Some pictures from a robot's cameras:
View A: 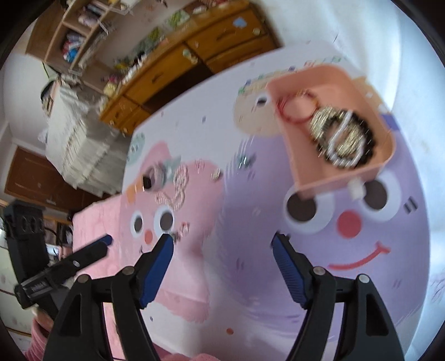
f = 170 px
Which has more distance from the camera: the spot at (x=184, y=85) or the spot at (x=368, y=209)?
The spot at (x=184, y=85).
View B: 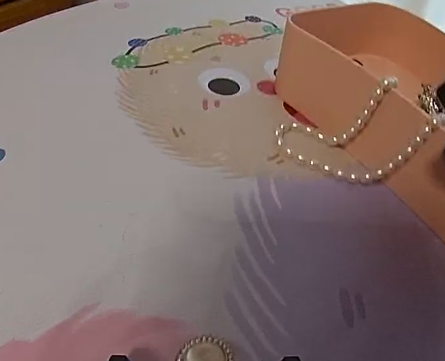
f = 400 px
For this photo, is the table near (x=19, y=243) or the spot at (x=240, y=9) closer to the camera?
The table near (x=19, y=243).
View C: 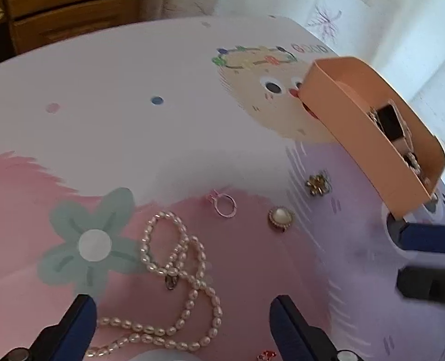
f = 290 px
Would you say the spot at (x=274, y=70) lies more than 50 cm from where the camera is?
Nope.
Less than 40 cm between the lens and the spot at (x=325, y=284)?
Yep.
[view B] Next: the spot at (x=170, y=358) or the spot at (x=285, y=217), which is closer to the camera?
The spot at (x=170, y=358).
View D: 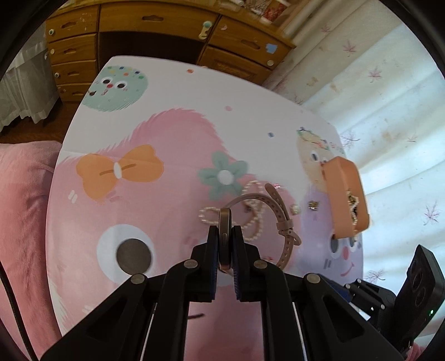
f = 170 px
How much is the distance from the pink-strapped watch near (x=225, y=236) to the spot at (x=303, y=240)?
20.7 cm.
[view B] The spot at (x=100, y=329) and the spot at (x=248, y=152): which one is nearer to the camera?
The spot at (x=100, y=329).
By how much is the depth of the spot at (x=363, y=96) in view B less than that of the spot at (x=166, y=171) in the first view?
17.5 cm.
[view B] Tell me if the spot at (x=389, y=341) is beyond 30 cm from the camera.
Nope.
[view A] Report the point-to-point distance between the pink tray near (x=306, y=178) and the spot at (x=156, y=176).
32.0 cm.
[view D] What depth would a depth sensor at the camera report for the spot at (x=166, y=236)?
17.6 cm.
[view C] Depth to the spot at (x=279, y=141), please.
24.9 cm.
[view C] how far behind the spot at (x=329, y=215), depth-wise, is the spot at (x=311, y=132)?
4.9 cm.
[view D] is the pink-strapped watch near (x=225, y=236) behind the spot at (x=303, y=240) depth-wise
Nope.
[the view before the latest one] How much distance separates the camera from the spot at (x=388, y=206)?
25.3 cm.
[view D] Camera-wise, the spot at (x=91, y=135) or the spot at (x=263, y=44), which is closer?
The spot at (x=91, y=135).
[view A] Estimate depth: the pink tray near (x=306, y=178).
18.0 cm.
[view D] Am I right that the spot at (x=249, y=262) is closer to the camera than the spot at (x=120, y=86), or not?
Yep.
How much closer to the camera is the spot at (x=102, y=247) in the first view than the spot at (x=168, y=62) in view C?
13.5 cm.
